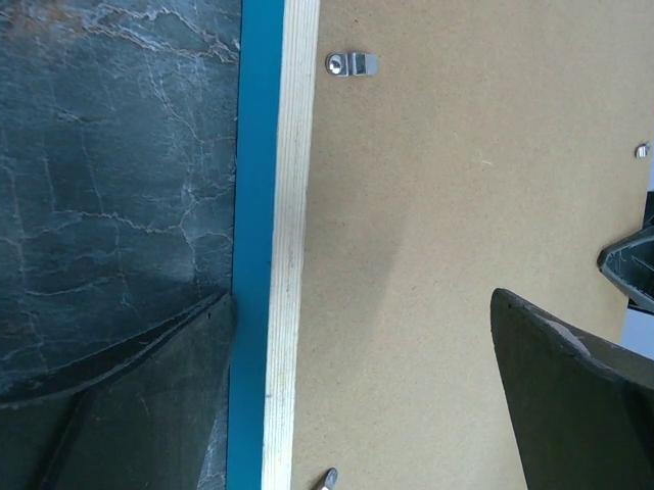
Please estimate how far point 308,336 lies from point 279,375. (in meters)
0.020
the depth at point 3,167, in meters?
0.105
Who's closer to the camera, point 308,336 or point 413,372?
point 308,336
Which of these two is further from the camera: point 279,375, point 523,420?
point 279,375
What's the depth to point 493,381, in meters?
0.266
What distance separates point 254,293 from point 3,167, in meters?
0.075
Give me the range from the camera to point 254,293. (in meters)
0.151
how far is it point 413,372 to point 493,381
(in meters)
0.078
